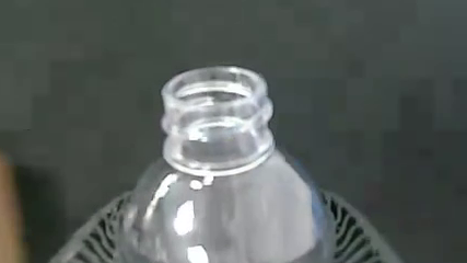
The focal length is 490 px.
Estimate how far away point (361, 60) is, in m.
0.341
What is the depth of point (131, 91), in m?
0.336
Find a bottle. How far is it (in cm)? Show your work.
Pixel: (229, 235)
Edges: (121, 230), (333, 230)
Size in the image = 333 − 121 = 212 px
True size ≈ 5.5 cm
Distance from the camera = focal length × true size ÷ size in the image = 490 × 5.5 ÷ 212 = 12.7 cm
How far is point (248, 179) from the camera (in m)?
0.125
